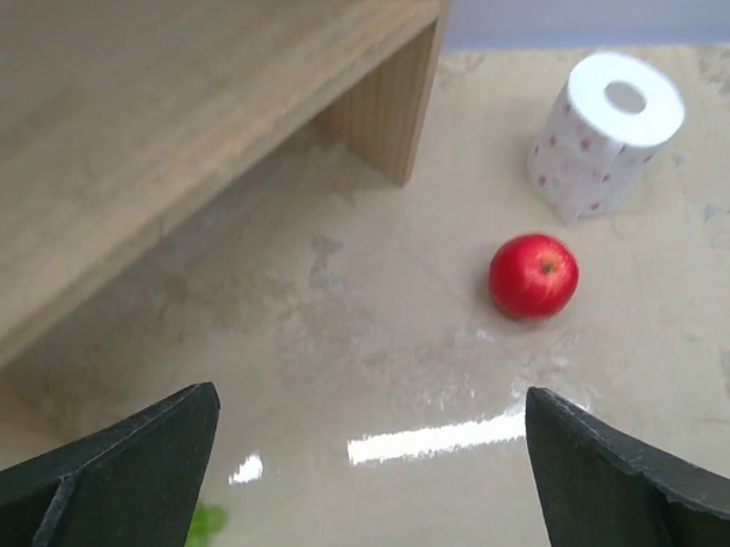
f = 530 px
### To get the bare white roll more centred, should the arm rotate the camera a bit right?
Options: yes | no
yes

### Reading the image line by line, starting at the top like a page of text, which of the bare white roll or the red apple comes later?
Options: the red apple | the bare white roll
the red apple

